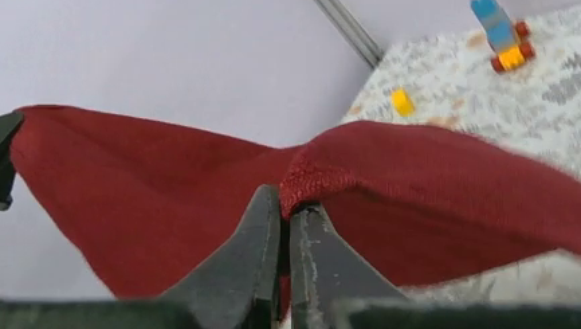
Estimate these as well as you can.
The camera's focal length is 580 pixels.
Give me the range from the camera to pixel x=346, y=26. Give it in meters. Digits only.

1.200

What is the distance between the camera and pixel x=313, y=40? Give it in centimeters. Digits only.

116.8

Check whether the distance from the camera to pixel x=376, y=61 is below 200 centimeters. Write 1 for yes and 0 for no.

1

